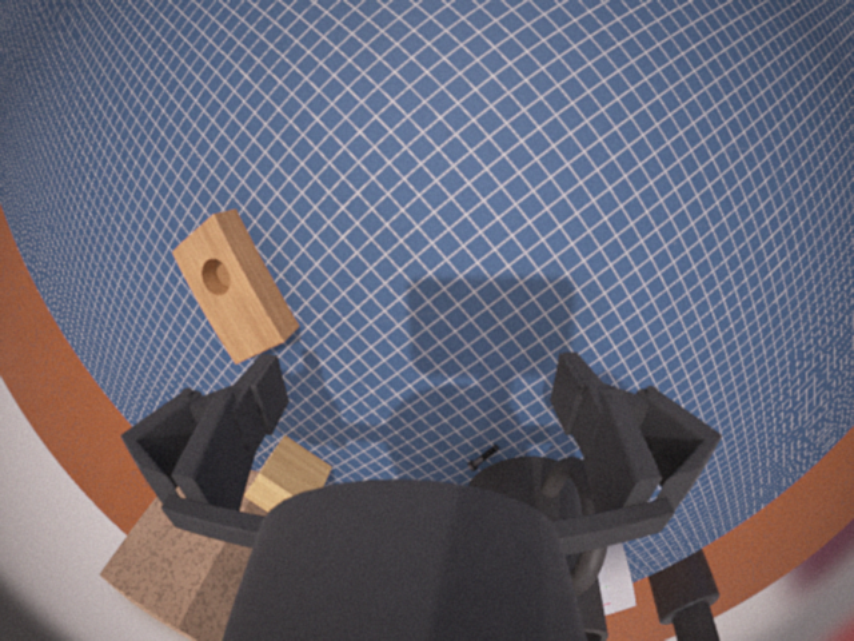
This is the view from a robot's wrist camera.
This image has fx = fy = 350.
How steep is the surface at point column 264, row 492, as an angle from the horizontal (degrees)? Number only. 0
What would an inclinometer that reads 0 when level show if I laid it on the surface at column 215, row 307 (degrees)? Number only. 0
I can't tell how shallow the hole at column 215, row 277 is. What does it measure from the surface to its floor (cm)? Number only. 1
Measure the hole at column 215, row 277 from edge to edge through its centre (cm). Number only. 2
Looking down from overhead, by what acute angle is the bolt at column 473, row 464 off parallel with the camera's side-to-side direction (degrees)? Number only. 53
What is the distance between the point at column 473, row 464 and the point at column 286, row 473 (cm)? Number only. 10
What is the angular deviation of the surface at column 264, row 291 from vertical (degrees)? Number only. 0
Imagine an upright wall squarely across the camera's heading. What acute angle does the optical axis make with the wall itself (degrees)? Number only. 25
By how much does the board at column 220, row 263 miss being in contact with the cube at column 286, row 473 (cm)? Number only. 6
